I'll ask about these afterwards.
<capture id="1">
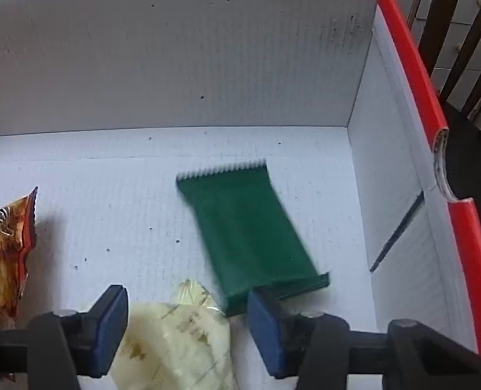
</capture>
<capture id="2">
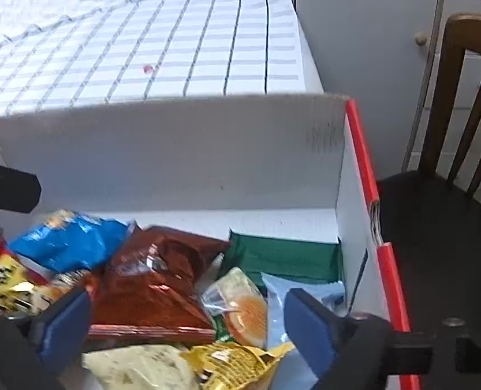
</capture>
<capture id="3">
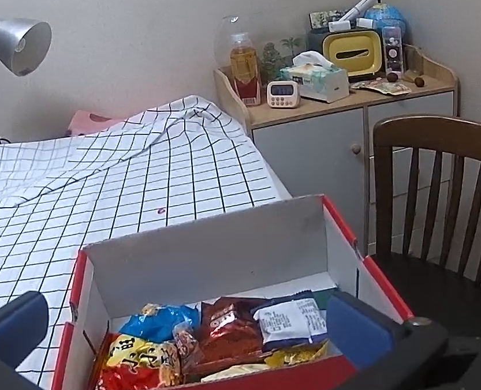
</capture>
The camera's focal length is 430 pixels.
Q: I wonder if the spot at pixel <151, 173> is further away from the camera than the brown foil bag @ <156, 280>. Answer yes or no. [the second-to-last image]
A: Yes
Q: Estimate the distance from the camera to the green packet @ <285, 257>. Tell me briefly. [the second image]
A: 30.8 centimetres.
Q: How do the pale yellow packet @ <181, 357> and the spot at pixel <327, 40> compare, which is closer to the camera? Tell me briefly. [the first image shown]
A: That would be the pale yellow packet @ <181, 357>.
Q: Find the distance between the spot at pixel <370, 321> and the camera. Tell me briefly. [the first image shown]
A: I'd say 21.1 centimetres.
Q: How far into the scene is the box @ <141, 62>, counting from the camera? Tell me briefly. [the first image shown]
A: It's about 22.7 centimetres away.
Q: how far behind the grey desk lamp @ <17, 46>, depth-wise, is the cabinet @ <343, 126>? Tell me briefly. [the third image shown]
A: 21.0 centimetres behind.
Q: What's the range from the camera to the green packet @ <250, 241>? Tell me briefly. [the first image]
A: Looks like 21.7 centimetres.
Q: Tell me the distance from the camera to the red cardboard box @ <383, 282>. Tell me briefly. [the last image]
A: Maybe 34.0 centimetres.
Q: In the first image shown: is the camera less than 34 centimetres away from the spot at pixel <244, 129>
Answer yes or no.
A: Yes
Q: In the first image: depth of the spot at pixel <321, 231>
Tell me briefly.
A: Around 23.7 centimetres.
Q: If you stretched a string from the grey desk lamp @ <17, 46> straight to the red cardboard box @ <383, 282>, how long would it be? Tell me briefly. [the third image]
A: They're about 85.0 centimetres apart.
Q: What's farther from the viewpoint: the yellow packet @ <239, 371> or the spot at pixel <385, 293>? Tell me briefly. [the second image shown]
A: Probably the yellow packet @ <239, 371>.
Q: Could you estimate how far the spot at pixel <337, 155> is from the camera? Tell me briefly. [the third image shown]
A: I'd estimate 103.8 centimetres.
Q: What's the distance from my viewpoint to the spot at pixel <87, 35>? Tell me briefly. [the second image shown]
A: I'd say 64.1 centimetres.
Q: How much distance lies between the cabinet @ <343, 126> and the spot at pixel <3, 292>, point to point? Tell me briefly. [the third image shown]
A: Straight line: 81.0 centimetres.
